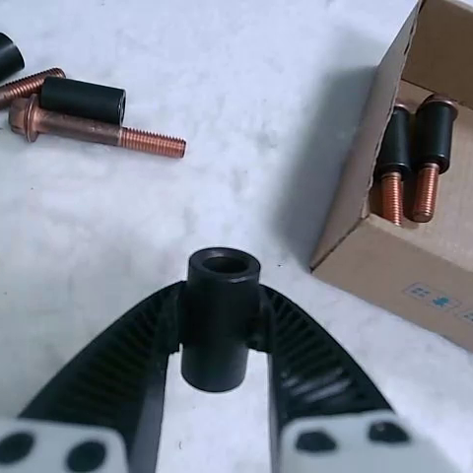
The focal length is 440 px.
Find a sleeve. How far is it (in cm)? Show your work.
Location: (221, 326)
Edge pixels: (225, 247), (225, 391)
Apparent span = 391 - 247 = 144 px
Physical span ~ 4.1 cm
Depth = focal length * physical span / apparent span = 440 * 4.1 / 144 = 12.5 cm
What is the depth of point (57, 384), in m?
0.09
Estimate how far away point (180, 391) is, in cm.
15.9
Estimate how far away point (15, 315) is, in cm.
16.1
